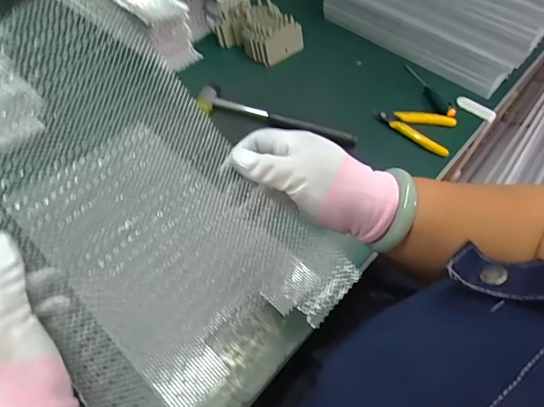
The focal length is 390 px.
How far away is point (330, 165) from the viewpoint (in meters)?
0.301

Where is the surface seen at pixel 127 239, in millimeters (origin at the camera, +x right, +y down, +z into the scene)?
(-100, 25, 271)

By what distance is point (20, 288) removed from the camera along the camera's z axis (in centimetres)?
23.8

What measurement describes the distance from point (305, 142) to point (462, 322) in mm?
175

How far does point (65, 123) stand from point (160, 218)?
0.103 m

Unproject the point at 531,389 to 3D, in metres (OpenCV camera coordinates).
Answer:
(0.102, 0.073, 0.154)

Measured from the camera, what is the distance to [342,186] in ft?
0.977

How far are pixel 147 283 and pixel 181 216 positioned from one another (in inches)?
2.05

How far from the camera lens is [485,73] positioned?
61.8 centimetres

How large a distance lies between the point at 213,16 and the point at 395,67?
0.339 m

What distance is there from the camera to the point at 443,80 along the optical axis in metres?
0.670

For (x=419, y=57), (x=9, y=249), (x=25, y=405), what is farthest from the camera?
(x=419, y=57)

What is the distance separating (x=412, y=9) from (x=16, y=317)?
66.8cm

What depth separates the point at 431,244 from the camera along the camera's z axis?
0.319 metres

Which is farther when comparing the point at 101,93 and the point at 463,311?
the point at 101,93

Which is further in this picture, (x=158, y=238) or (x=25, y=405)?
(x=158, y=238)

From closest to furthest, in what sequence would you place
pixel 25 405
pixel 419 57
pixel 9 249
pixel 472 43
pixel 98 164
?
pixel 25 405, pixel 9 249, pixel 98 164, pixel 472 43, pixel 419 57

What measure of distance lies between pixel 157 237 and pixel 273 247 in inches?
3.32

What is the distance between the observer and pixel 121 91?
1.008ft

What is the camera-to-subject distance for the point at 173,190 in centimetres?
29.4

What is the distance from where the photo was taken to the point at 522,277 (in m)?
0.212

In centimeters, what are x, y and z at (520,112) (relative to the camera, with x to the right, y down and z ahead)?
(53.4, -19.7, 84.1)
